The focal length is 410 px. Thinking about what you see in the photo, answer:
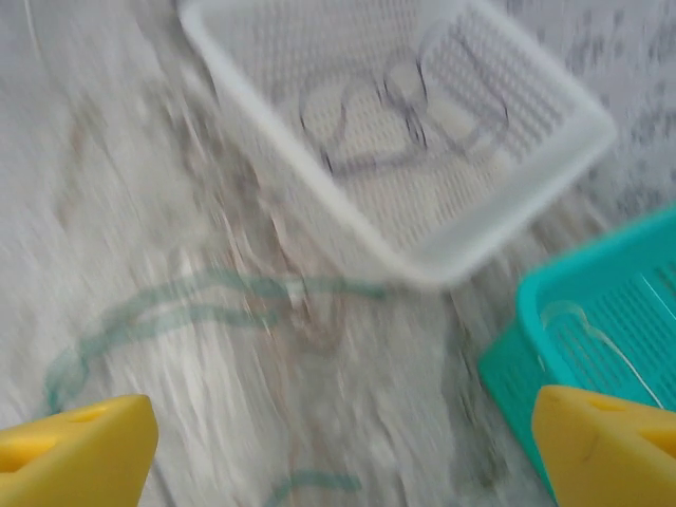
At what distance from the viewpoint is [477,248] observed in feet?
0.830

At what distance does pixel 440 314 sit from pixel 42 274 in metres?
0.292

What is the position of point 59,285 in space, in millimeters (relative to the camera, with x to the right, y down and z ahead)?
(-177, 20, 259)

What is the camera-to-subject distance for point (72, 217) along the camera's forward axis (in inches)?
11.15

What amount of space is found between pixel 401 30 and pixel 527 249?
0.907 ft

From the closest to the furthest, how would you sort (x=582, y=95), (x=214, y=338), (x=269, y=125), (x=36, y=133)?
(x=269, y=125) < (x=214, y=338) < (x=36, y=133) < (x=582, y=95)

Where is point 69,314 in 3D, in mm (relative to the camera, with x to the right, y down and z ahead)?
(-167, 37, 253)

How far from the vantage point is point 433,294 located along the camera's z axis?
35.8 cm

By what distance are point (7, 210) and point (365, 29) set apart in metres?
0.345

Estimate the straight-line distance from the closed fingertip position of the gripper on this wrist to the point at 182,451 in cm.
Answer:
19.0

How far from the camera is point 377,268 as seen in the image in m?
0.267

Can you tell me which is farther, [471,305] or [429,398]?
[471,305]

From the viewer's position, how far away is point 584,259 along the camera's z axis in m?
0.284

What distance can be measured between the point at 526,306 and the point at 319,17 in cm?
29.5

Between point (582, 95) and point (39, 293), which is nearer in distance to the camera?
point (39, 293)

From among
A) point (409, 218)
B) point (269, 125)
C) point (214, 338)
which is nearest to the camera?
point (269, 125)

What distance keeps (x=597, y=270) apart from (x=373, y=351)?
0.215 m

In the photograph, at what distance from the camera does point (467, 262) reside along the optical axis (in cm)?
24.3

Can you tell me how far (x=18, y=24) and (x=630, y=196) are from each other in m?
0.657

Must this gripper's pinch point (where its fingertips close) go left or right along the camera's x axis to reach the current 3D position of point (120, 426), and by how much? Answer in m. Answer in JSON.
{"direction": "left", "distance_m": 0.044}

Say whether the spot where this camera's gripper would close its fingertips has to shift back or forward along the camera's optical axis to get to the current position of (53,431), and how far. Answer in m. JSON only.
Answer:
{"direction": "back", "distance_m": 0.020}

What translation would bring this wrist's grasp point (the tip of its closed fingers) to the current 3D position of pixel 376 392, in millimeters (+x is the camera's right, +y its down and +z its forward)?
(26, 64, 204)

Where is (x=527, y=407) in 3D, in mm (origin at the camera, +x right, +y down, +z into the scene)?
(129, 105, 281)

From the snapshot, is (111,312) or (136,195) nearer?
(111,312)

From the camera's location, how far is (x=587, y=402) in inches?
3.13

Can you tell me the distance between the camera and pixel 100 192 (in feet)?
0.981

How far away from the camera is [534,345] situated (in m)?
0.235
